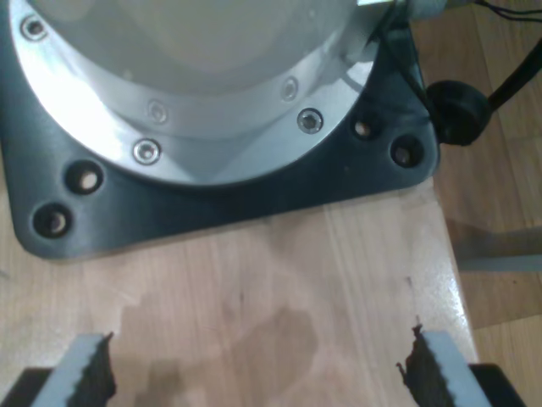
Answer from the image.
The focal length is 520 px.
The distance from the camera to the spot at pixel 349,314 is eighteen centimetres.
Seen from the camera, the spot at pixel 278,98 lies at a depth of eleven centimetres.
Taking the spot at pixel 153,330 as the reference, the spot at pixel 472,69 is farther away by eighty-eight centimetres.
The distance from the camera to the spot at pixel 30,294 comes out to seventeen centimetres.
